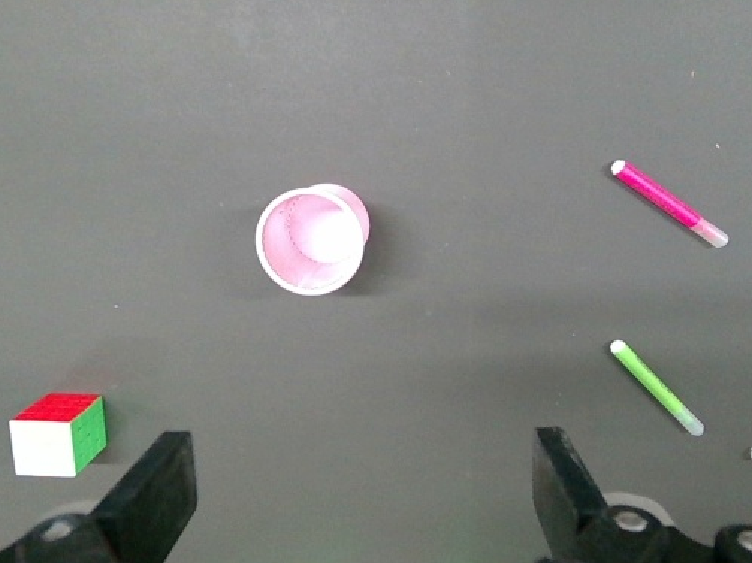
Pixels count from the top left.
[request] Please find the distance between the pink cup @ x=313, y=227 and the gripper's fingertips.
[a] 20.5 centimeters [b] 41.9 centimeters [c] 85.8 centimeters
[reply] b
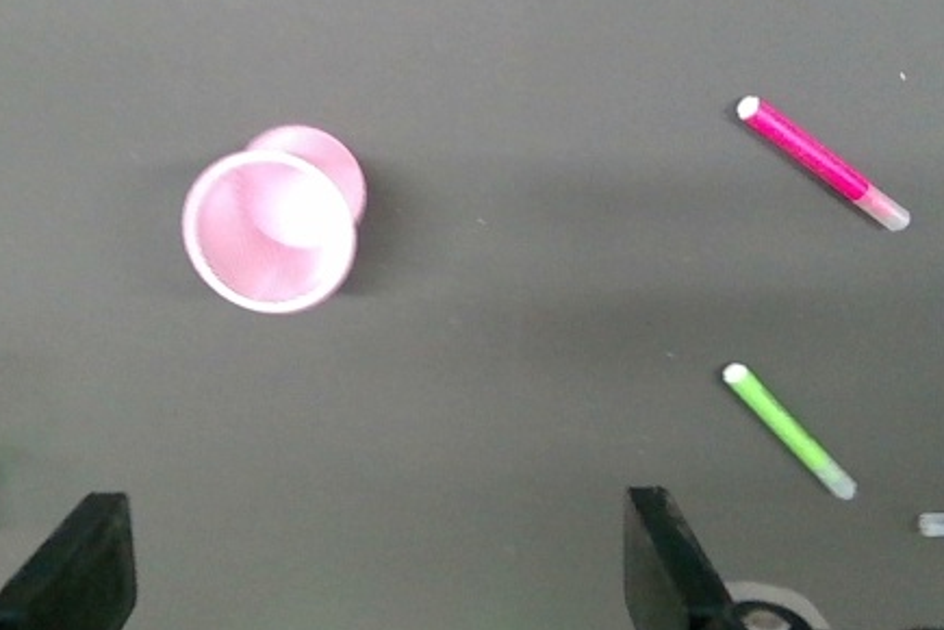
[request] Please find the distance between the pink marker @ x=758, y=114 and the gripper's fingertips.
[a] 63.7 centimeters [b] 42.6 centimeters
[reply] b
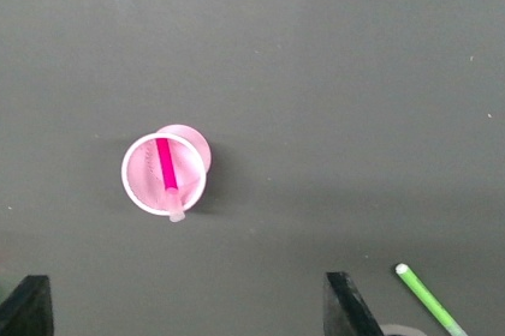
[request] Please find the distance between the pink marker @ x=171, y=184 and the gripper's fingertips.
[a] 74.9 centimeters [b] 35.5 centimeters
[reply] b
